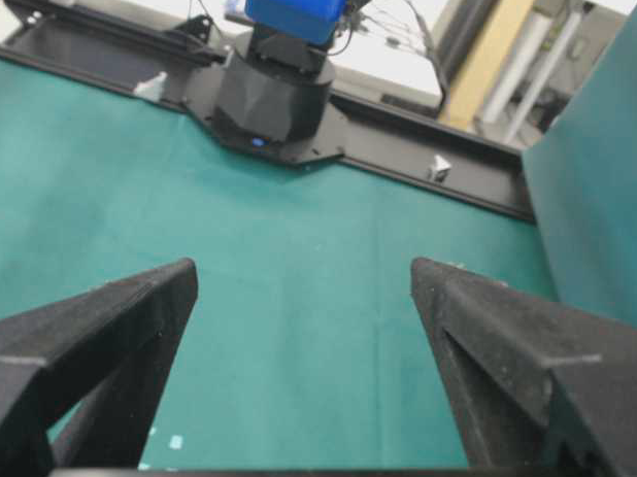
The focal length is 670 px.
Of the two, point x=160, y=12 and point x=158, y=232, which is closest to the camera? point x=158, y=232
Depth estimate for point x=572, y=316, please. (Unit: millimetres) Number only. 106
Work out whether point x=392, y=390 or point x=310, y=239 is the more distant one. point x=310, y=239
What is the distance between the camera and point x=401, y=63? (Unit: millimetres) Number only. 1011
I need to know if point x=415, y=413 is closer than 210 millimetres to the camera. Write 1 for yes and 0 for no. 0
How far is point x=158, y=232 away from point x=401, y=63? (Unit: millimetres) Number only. 584
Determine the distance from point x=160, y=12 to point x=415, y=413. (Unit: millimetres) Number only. 628
